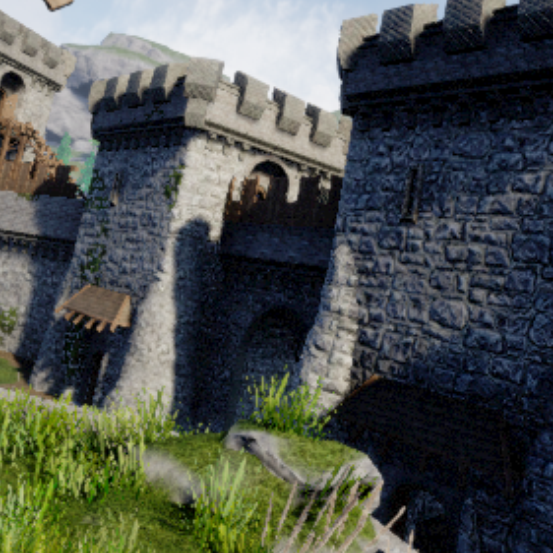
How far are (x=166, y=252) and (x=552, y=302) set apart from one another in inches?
723

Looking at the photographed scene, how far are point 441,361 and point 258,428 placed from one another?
11080mm

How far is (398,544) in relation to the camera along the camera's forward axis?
765cm

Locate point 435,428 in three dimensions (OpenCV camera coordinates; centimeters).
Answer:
(427, 386, 1714)

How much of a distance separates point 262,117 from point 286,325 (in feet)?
34.0

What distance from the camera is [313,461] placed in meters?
7.64

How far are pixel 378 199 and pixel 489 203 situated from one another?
408 centimetres

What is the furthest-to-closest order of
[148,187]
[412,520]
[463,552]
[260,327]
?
[148,187], [260,327], [412,520], [463,552]

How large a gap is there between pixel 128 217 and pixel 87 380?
8.38m

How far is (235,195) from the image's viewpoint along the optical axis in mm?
31282

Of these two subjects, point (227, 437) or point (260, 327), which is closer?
point (227, 437)

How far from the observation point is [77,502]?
24.0ft

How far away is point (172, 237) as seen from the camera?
29.4 m

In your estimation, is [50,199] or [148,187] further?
[50,199]

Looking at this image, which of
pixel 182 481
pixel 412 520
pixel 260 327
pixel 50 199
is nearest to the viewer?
pixel 182 481

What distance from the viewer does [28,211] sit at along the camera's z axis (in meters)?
42.2

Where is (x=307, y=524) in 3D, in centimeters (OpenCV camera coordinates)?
(37, 252, 709)

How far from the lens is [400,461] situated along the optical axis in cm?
1867

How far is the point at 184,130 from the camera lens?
29.9 metres

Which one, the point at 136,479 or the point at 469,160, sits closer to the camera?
the point at 136,479

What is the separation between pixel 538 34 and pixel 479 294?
23.9 ft

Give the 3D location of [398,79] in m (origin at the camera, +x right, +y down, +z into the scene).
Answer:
(4.02, -6.50, 19.65)

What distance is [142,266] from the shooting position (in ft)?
101
